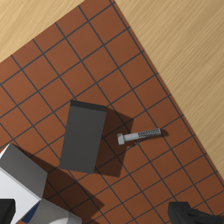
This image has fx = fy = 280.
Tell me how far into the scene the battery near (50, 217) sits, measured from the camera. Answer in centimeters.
24.2 cm
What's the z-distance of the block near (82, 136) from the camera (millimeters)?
227 mm
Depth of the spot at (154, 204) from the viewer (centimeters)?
27.6 cm
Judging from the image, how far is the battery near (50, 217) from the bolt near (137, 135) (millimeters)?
105 mm
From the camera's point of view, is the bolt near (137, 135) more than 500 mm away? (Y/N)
N
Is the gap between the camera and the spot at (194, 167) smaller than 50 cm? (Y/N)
Y
